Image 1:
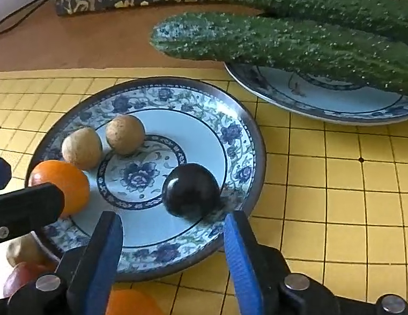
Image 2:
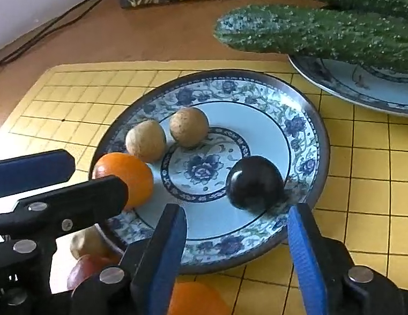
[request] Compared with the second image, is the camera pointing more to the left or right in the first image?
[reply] Right
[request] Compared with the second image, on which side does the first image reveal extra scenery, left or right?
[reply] Right
